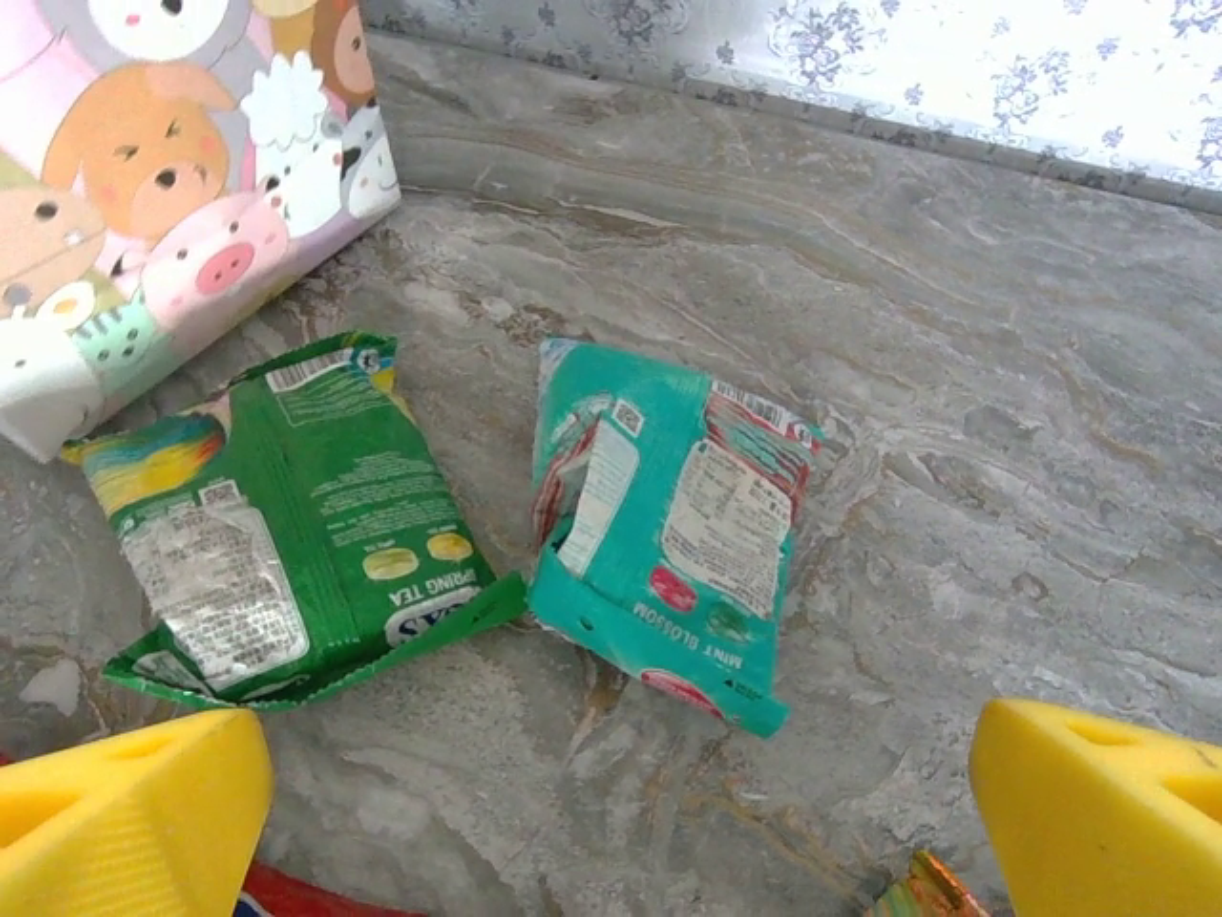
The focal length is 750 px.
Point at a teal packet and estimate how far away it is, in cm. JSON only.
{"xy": [669, 528], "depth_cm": 25.6}
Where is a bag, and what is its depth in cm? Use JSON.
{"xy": [172, 172], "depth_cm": 27.3}
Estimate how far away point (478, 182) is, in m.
0.409
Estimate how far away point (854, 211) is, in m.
0.410
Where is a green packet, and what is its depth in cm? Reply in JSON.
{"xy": [287, 516], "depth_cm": 25.5}
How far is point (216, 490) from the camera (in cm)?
25.8
